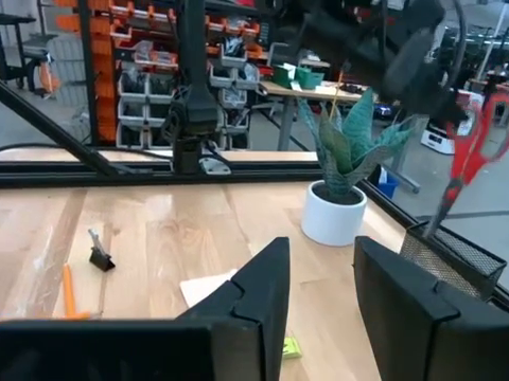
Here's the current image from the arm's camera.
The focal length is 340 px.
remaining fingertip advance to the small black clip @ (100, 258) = 10.7 inches
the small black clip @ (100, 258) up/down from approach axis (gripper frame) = Down by 6.7 inches
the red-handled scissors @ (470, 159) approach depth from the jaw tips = 10.0 inches
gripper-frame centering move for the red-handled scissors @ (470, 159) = Right by 7.2 inches; down by 1.5 inches
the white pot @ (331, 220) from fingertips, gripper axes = Right by 2.2 inches; down by 6.6 inches; forward by 14.9 inches
